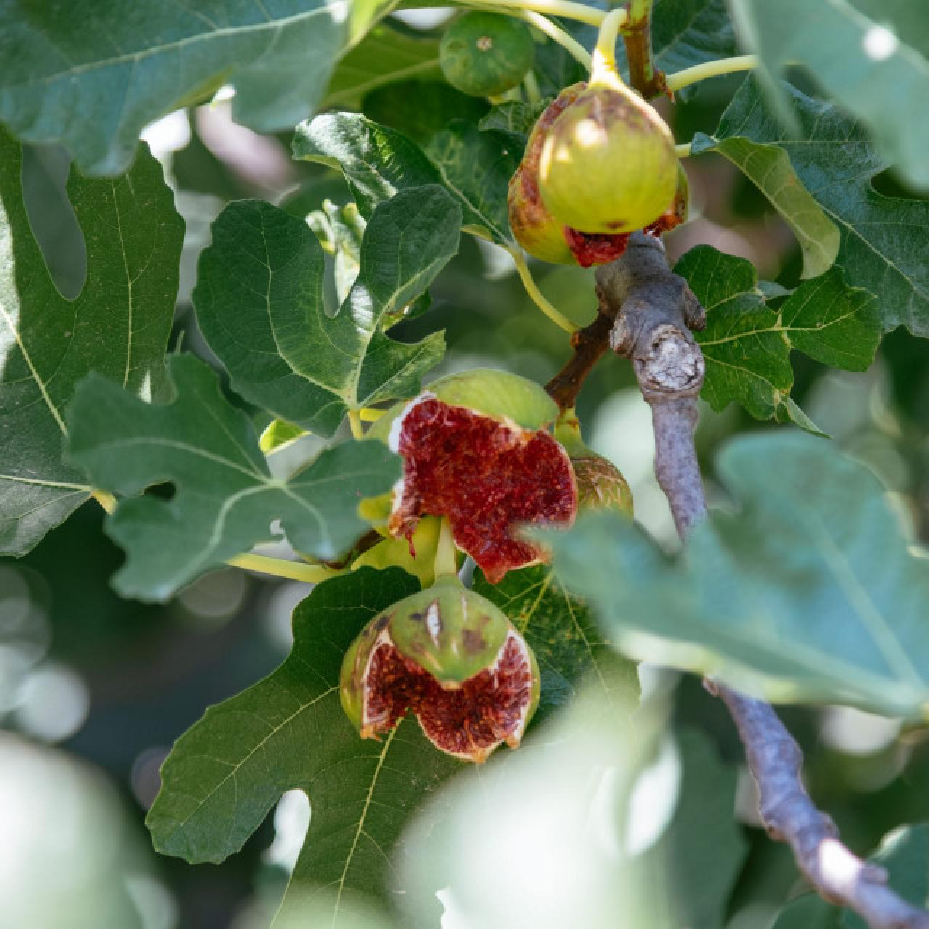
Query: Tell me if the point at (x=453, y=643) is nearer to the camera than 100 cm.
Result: yes
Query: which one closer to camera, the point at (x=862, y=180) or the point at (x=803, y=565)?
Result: the point at (x=803, y=565)
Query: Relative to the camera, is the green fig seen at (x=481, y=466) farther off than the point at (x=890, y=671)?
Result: yes
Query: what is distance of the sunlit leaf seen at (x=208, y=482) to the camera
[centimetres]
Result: 45 cm
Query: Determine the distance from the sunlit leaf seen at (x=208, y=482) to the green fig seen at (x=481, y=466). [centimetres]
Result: 9 cm
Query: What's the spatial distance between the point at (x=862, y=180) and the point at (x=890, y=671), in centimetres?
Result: 20 cm
